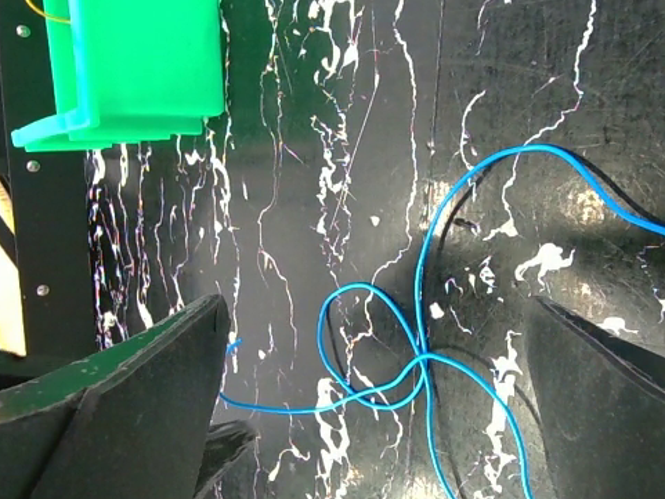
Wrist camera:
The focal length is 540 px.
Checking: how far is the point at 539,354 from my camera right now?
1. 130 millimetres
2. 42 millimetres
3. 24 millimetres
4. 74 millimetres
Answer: 1
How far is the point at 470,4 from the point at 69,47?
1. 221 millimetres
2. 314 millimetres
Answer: 2
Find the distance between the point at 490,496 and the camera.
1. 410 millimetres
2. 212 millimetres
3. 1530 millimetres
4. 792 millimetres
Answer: 2
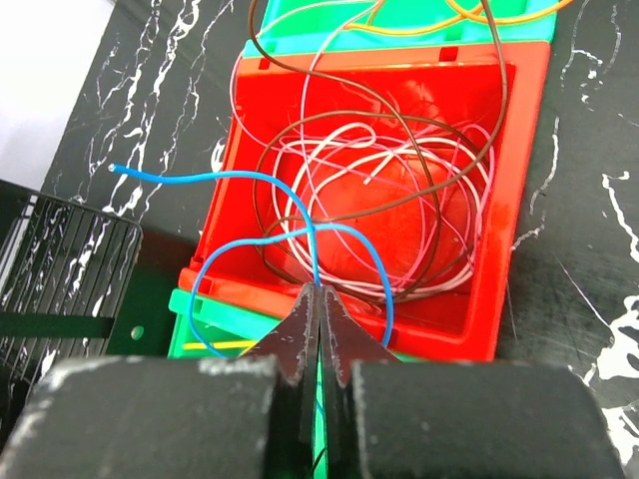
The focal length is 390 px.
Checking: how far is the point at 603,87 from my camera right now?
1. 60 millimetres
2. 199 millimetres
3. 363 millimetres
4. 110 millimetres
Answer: 2
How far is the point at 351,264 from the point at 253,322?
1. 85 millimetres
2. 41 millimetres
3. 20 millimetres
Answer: 1
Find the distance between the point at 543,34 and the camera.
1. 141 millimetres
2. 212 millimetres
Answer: 1
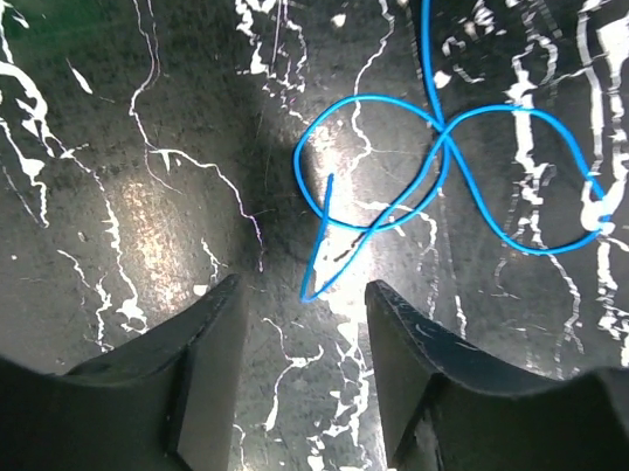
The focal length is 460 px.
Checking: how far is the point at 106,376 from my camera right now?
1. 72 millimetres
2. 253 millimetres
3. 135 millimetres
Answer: 1
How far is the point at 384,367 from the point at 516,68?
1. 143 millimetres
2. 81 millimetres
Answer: 1
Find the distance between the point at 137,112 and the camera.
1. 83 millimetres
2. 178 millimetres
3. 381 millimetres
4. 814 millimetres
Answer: 2
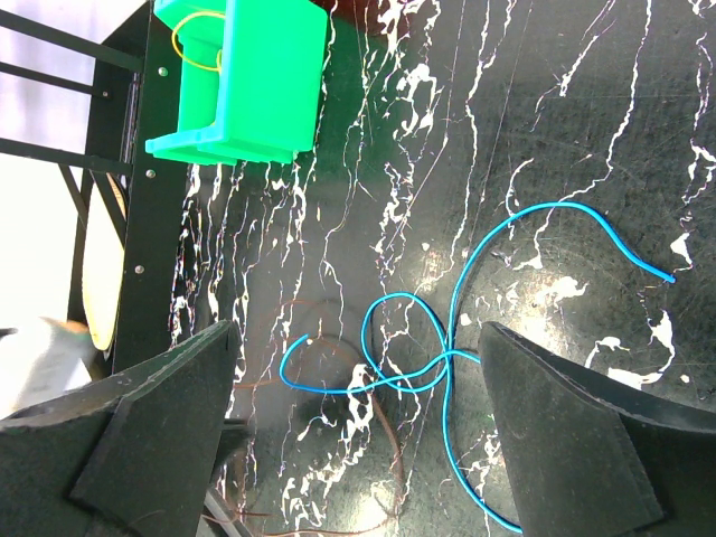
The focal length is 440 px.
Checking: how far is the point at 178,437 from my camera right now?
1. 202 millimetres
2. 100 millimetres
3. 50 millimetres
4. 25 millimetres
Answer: 2
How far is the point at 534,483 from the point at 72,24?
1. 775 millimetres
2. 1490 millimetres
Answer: 1
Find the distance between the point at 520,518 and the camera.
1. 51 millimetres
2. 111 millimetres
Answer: 2
